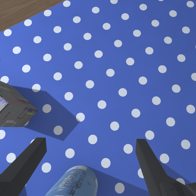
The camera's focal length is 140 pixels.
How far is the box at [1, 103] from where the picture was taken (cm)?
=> 17.0cm.
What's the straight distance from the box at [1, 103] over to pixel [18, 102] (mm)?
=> 27mm.
